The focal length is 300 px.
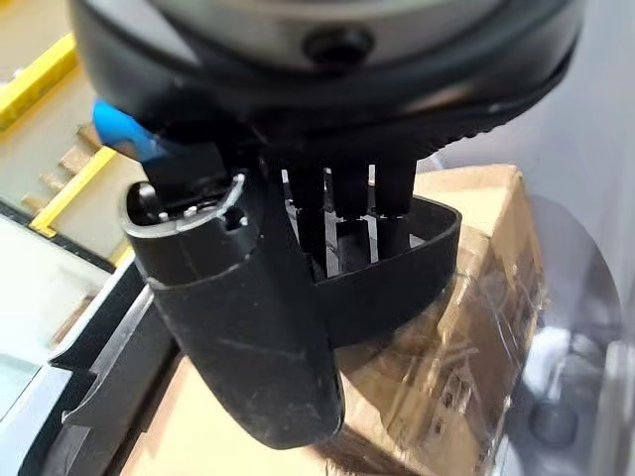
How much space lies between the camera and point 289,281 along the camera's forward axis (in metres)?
0.071

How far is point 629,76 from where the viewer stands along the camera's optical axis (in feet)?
0.390

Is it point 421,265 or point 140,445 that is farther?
point 140,445

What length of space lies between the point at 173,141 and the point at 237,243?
24 mm

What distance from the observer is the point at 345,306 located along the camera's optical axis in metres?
0.093

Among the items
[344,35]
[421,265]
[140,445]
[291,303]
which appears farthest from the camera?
[140,445]

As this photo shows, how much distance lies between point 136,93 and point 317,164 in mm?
38

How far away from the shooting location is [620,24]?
110 millimetres

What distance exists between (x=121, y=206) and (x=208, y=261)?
0.025 metres

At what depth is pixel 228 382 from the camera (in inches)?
3.06

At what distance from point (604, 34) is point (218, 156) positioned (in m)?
0.157

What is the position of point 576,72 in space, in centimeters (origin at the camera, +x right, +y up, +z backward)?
(11.2, 7.5, -12.8)

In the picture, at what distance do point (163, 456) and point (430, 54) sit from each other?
0.272 metres

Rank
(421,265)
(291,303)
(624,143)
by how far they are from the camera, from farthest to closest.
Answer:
(624,143), (421,265), (291,303)

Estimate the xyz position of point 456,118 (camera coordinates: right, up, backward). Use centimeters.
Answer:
(2.8, 2.6, -6.0)

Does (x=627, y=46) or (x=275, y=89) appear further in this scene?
(x=627, y=46)

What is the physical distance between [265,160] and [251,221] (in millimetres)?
16

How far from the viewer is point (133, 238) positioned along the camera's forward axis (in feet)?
0.201

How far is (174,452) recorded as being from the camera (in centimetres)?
20.8

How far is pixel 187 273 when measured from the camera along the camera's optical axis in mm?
62

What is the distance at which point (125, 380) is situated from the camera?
0.243 metres

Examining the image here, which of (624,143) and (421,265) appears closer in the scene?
(421,265)

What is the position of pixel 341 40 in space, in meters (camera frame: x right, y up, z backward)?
(0.004, 0.033, -0.048)
